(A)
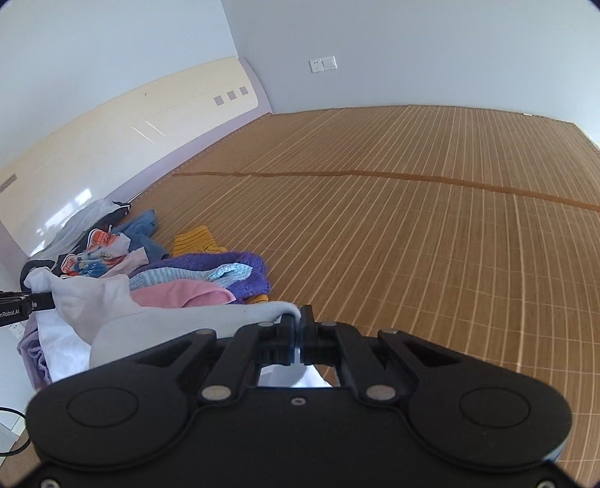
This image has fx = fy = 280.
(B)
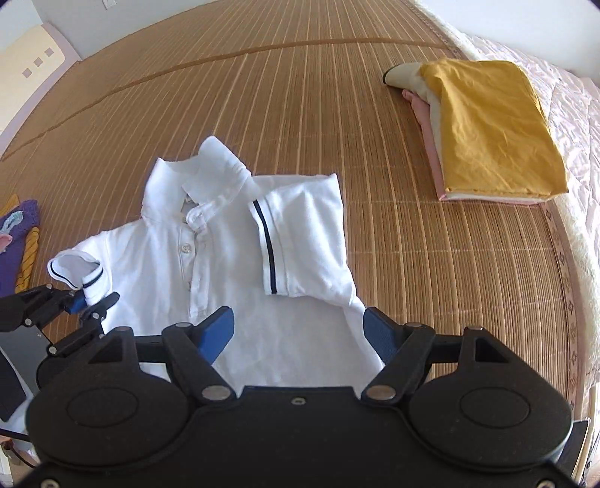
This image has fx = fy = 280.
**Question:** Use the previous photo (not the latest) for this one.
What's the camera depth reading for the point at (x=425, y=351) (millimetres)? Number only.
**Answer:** 78

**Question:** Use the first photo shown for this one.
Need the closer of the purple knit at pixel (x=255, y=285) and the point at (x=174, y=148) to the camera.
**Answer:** purple knit at pixel (x=255, y=285)

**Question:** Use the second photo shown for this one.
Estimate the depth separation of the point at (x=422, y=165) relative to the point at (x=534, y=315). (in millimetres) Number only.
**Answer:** 79

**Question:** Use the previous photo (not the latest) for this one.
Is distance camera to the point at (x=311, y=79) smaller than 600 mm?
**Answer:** no

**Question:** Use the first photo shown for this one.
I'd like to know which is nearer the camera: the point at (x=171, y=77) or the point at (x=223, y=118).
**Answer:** point at (x=171, y=77)

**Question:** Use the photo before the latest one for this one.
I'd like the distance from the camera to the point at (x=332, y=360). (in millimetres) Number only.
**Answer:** 97

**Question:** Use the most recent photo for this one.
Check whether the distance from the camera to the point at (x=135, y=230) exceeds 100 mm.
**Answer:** yes

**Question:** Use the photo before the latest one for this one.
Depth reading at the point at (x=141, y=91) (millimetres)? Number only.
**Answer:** 1041

